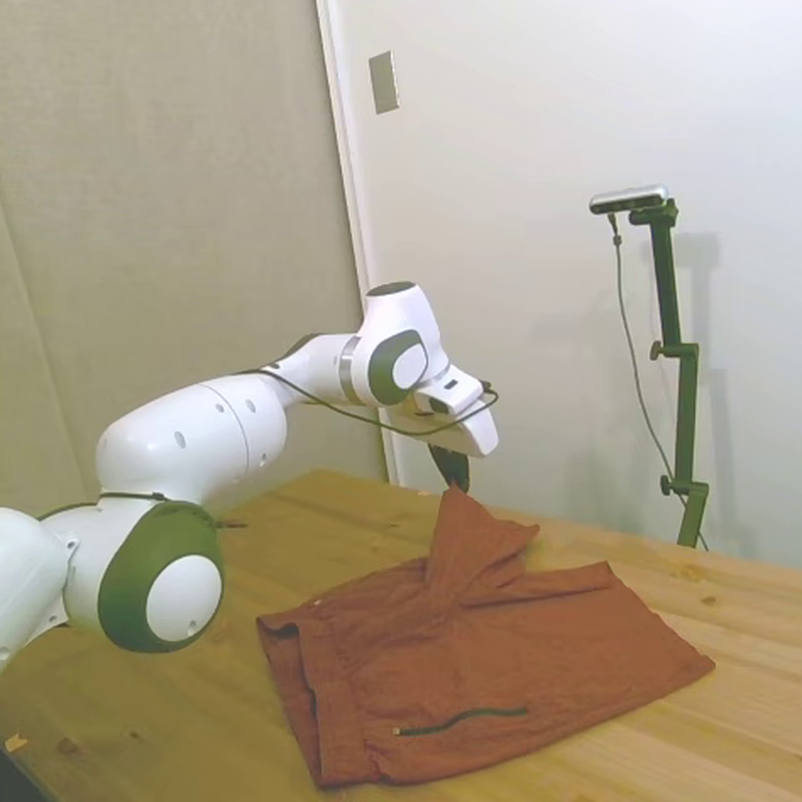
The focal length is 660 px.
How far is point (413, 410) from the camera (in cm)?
93.2
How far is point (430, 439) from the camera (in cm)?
99.0
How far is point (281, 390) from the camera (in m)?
0.825
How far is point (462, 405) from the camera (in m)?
0.886
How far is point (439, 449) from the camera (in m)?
1.004
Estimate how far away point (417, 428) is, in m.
1.002
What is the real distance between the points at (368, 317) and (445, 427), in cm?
20.2
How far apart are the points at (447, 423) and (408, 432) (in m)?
0.104
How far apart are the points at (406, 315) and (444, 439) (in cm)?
20.5
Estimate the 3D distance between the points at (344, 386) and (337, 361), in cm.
3.3
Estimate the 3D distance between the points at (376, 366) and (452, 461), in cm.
25.5
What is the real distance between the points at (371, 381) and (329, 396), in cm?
8.4
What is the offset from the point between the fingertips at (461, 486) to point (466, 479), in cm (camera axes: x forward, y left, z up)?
-1.6, -0.7, 1.3
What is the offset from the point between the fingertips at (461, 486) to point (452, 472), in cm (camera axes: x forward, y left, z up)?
-2.6, 1.5, 2.4
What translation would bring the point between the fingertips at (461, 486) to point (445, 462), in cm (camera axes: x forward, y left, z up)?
-2.8, 2.5, 4.0
